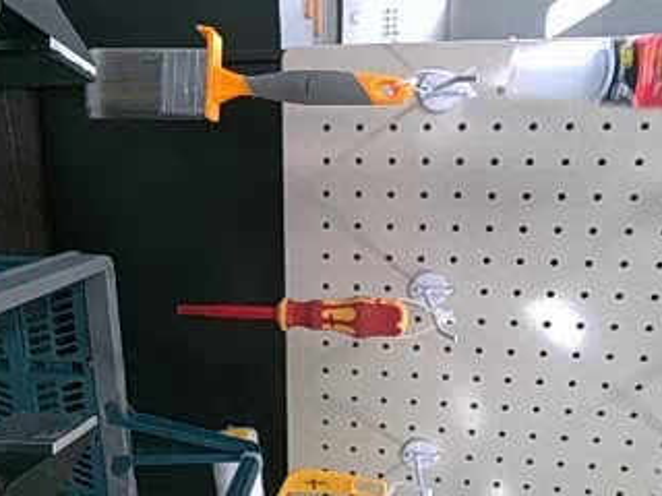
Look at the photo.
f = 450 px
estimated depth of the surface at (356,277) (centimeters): 42.2
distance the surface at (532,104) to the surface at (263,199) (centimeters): 24.9
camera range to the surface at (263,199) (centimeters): 43.2
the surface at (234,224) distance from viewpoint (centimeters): 44.1
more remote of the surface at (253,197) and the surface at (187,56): surface at (253,197)
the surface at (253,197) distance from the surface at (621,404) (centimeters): 39.7
